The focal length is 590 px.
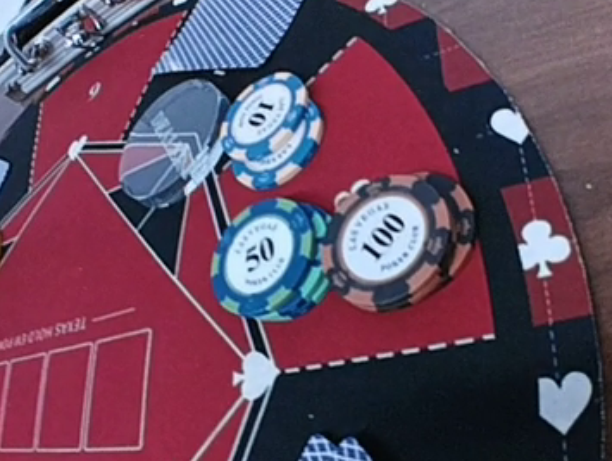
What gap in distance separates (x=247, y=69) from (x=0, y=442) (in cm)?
21.0

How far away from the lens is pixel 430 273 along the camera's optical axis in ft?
0.489

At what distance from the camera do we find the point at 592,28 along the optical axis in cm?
16.8

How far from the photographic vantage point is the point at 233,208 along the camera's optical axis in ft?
0.710

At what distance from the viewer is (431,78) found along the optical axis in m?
0.192

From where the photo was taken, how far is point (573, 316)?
132 mm

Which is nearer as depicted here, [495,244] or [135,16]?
[495,244]

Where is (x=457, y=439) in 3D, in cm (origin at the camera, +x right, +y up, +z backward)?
(3.7, -5.2, -13.5)

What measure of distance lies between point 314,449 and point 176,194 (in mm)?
124

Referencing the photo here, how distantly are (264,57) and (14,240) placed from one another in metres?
0.185

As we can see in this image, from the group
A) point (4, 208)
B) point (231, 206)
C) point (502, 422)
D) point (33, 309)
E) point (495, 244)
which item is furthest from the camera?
point (4, 208)

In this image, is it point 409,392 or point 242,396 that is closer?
point 409,392

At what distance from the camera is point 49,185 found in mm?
318

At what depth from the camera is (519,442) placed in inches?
4.96

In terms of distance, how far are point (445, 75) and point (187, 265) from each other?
0.116m

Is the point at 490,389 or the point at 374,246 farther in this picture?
the point at 374,246

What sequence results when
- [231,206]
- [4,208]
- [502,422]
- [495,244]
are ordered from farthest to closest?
1. [4,208]
2. [231,206]
3. [495,244]
4. [502,422]

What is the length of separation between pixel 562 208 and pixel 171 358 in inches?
5.48

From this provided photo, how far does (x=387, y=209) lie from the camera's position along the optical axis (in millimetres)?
165

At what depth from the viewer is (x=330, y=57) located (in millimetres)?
226

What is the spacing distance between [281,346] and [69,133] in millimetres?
226

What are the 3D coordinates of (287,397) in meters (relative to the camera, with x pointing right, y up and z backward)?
(-0.006, -0.049, -0.168)

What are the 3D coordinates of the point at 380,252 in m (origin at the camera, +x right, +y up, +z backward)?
(0.020, -0.006, -0.160)
